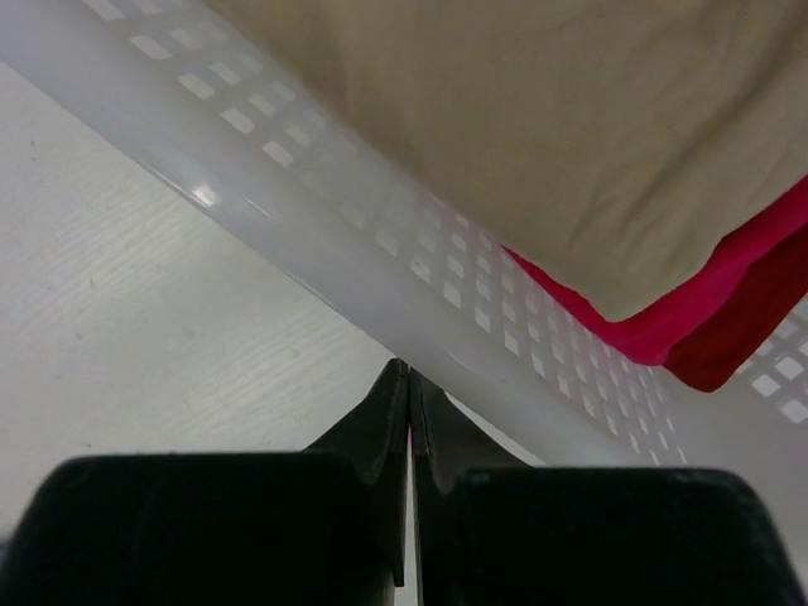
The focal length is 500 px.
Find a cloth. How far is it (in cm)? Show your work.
Position in the image: (705, 359)
Opposite edges: (733, 293), (772, 331)
Size in pixels = √((772 − 733)² + (331 − 293)²) = 54 px
Physical size ≈ 2.3 cm
Depth = focal length × physical size / size in pixels = 500 × 2.3 / 54 = 21.3 cm
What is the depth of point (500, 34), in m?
0.17
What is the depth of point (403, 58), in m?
0.17
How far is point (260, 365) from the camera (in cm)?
23.6
